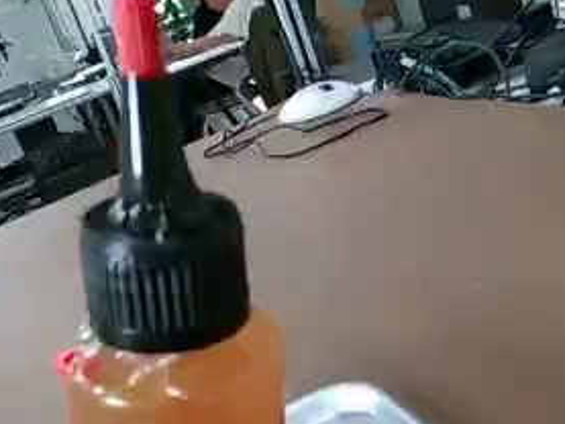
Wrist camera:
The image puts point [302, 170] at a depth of 942 millimeters.
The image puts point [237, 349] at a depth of 105 millimeters.
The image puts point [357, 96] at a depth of 1250 millimeters.
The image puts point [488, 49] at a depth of 1042 millimeters.
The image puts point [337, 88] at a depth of 1247 millimeters.
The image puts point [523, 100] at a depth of 923 millimeters.
